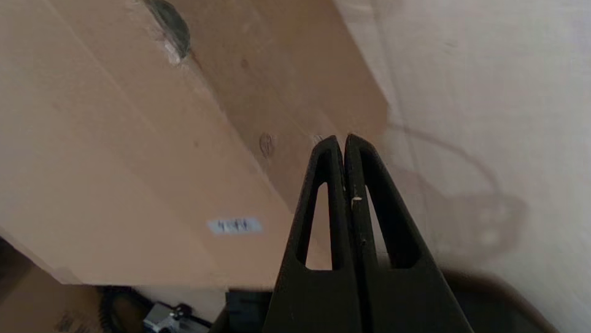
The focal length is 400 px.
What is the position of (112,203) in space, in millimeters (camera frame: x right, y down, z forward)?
(-112, 22, 245)

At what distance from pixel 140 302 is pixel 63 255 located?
0.698 metres

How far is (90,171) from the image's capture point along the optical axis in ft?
0.746

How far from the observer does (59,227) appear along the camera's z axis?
1.008ft

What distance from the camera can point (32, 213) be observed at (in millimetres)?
308

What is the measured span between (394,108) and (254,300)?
10.06 inches

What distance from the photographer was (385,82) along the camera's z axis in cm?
31.4

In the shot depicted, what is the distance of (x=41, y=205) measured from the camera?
11.36 inches

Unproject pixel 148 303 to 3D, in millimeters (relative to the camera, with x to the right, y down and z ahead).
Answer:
(-353, 331, 968)

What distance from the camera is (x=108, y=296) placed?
3.176 ft

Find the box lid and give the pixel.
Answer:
(99, 172)

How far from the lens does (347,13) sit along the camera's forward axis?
0.931ft

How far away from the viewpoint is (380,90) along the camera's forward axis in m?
0.320
